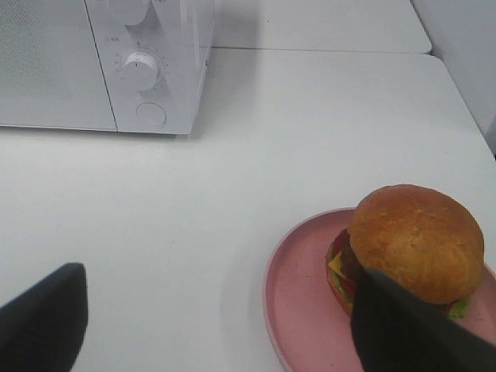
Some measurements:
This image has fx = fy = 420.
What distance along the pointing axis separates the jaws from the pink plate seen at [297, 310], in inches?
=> 8 inches
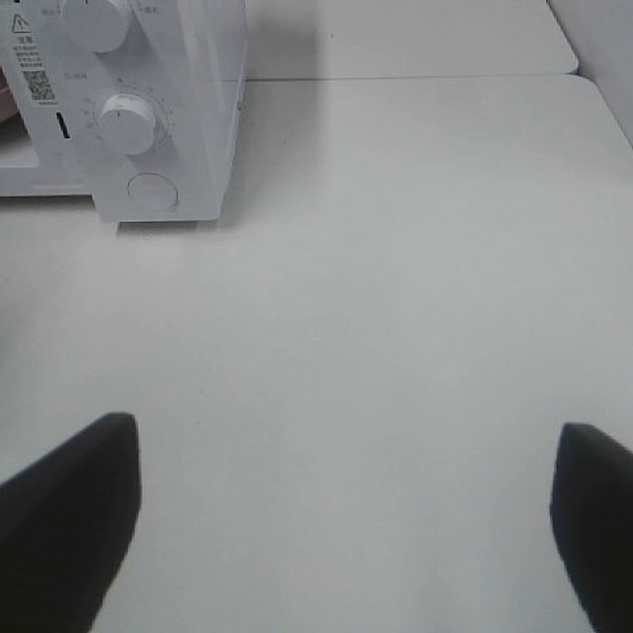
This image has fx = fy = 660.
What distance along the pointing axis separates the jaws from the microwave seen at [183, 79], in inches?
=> 14 inches
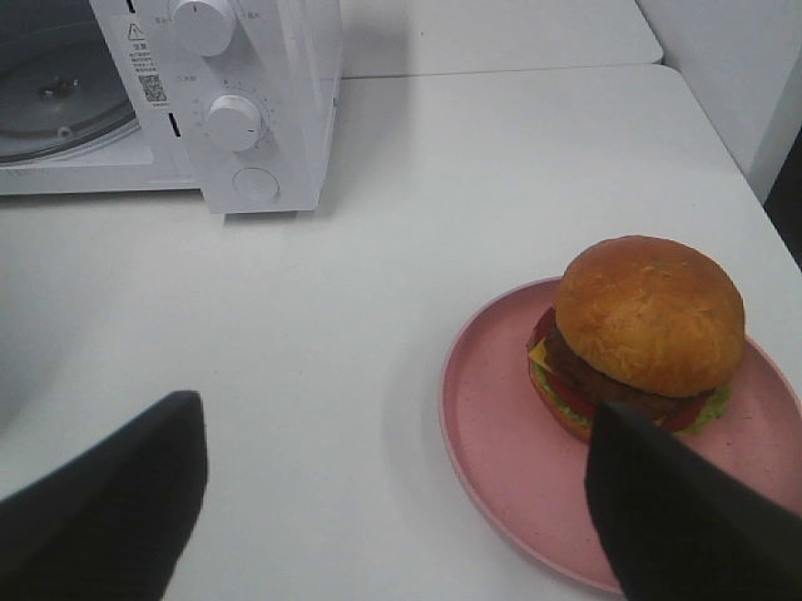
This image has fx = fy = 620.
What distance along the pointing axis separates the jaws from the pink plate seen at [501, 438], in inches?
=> 8 inches
